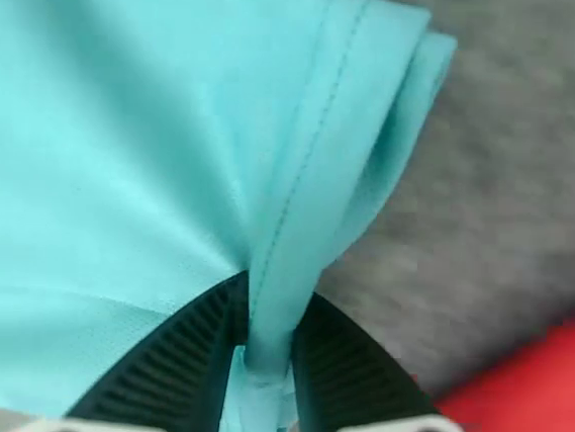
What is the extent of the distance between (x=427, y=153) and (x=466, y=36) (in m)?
0.030

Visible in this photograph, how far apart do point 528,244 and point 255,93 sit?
9.0cm

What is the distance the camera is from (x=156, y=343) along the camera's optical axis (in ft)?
0.324

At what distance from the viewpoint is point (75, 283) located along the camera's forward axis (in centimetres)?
13.9

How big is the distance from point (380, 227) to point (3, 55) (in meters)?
0.106

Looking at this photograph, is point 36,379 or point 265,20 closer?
point 265,20

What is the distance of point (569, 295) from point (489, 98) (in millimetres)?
70

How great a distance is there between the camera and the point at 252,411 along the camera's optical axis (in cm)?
14.4

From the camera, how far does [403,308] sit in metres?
0.145

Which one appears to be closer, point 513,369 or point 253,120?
point 253,120

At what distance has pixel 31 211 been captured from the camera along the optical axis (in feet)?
0.423

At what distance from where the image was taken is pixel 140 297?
0.140m

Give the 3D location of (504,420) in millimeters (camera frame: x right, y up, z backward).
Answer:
(68, -63, -141)

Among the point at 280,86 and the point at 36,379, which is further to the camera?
the point at 36,379

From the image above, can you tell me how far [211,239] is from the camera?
13.0 centimetres

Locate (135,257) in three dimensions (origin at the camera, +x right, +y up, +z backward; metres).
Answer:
(-0.044, -0.012, -0.134)

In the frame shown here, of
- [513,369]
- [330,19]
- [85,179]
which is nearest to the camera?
[330,19]

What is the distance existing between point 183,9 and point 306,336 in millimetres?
81

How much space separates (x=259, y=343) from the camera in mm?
125

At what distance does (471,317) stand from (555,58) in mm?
79

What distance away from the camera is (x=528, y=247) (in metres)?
0.133

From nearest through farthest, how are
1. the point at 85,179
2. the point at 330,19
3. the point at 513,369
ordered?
the point at 330,19, the point at 85,179, the point at 513,369

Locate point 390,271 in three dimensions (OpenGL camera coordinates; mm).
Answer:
(32, -17, -139)
